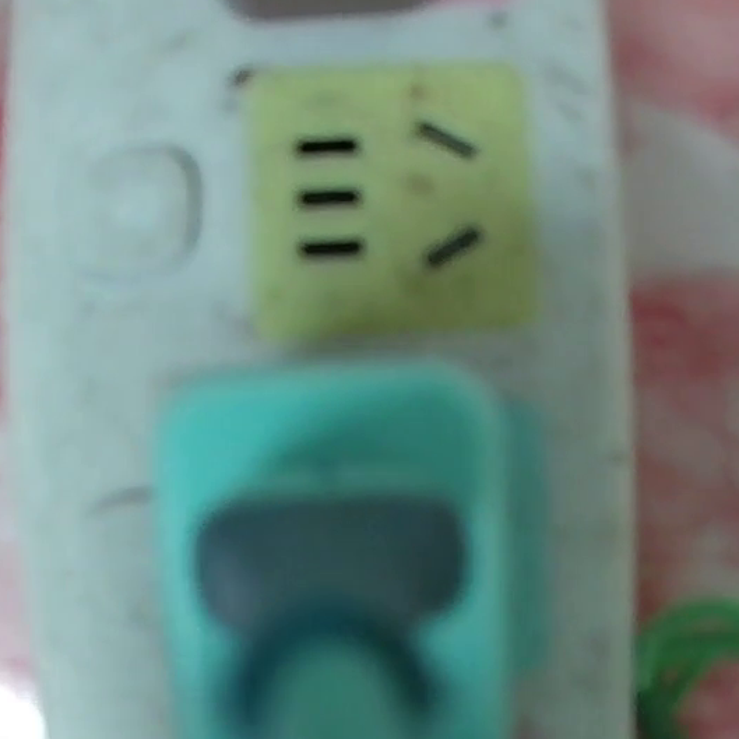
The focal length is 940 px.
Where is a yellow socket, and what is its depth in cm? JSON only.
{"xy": [393, 200], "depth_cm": 10.7}
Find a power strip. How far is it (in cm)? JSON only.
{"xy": [64, 437], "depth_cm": 10.8}
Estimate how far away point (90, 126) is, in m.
0.10
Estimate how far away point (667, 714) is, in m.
0.14
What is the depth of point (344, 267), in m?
0.11
